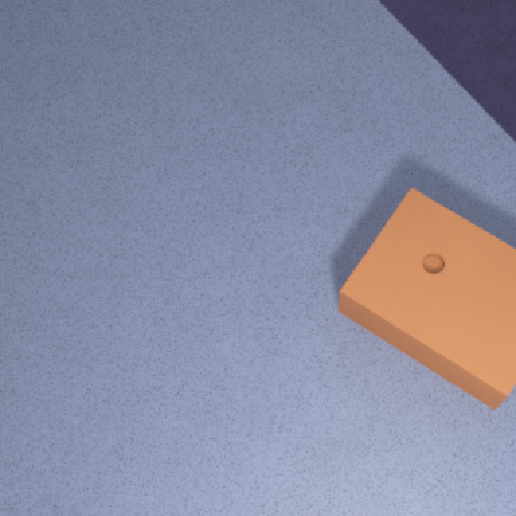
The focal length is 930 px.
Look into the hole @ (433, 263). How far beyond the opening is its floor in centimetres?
around 1 cm

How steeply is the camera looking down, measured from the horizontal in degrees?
around 69°

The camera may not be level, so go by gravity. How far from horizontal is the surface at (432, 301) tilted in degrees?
around 0°

